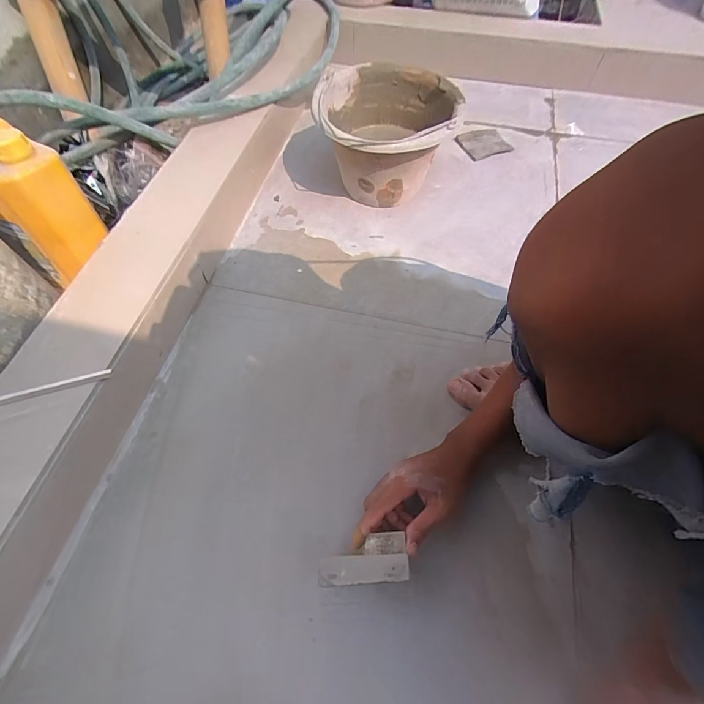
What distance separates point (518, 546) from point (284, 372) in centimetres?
37.5

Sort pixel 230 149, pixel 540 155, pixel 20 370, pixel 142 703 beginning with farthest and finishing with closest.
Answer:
pixel 540 155, pixel 230 149, pixel 20 370, pixel 142 703

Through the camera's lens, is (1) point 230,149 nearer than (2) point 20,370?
No

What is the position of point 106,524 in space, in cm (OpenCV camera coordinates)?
(-29.4, 20.7, 46.0)

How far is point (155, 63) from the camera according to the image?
103.4 cm

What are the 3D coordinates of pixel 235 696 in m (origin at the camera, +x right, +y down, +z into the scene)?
(-0.119, 0.351, 0.393)

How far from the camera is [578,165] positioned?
2.744 feet

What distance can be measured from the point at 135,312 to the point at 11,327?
13.7 centimetres

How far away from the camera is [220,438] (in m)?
0.532

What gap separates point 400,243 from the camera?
706 mm

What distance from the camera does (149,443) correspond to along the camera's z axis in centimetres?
51.9

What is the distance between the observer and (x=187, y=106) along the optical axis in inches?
26.60

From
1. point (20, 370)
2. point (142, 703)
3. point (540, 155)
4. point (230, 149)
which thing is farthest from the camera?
point (540, 155)

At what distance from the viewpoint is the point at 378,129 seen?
788 mm

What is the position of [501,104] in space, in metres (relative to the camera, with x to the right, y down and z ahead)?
(0.365, -0.606, 0.942)

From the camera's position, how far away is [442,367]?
584 millimetres

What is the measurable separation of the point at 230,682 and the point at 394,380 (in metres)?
0.396

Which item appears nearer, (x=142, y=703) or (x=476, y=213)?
(x=142, y=703)

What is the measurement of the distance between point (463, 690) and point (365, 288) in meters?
0.535

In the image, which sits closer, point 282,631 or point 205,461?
point 282,631

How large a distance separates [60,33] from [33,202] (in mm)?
479

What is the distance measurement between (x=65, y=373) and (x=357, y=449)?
0.377m

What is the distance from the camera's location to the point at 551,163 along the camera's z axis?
2.750 feet
